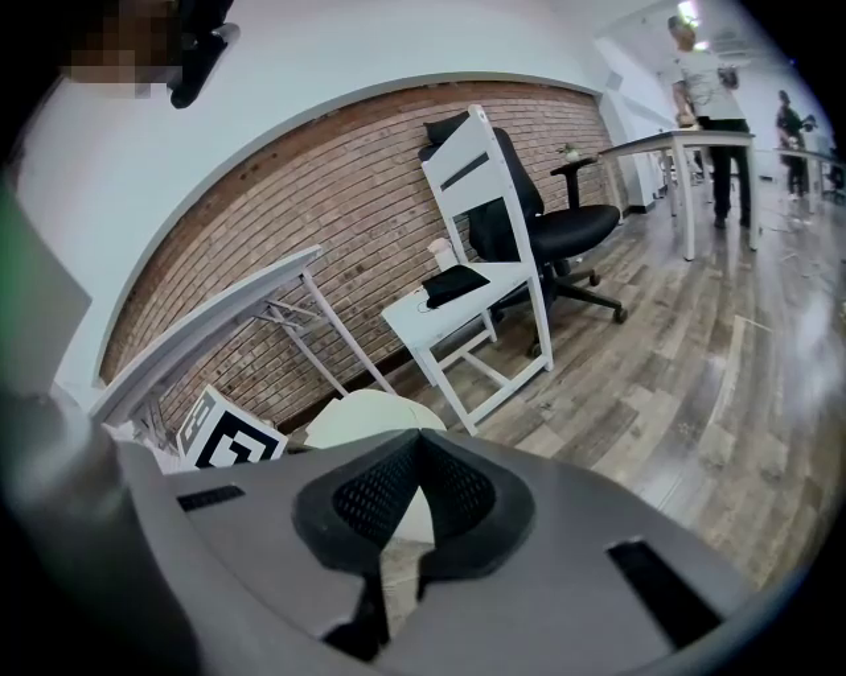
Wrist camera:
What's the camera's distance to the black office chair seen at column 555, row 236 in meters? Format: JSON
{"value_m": 0.500}
